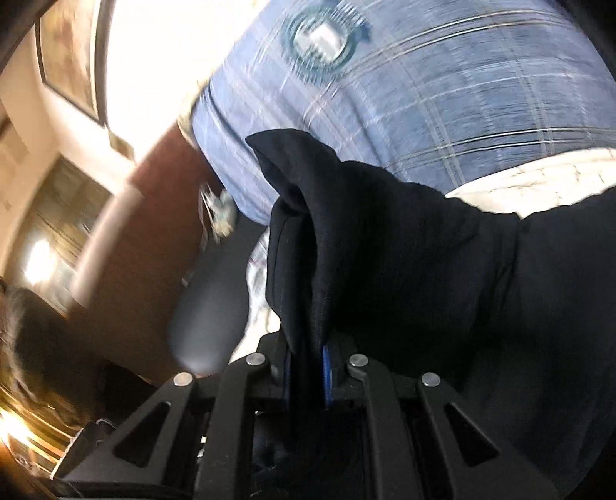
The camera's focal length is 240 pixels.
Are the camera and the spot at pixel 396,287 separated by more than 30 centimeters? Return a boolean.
False
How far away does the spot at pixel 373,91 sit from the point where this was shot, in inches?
10.4
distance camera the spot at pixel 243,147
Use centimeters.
48.9
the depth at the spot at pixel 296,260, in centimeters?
10.2
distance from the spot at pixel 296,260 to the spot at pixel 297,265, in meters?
0.002
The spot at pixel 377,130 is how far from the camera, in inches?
12.1
